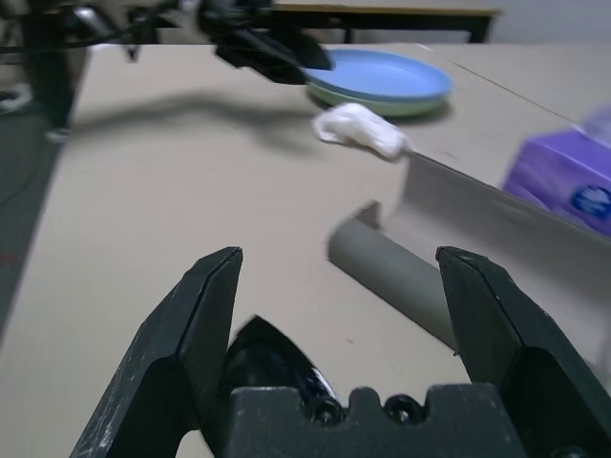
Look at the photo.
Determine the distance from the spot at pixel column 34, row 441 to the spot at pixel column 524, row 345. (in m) I'd say 0.177 m.
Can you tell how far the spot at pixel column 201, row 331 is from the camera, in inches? 3.6 in.
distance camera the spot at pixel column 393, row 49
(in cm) The spot at pixel column 393, row 49 sits about 71.6 cm away.
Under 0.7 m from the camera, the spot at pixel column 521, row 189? Yep
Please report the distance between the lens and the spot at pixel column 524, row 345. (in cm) 7.7 cm or so.
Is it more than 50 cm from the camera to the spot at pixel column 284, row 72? Nope
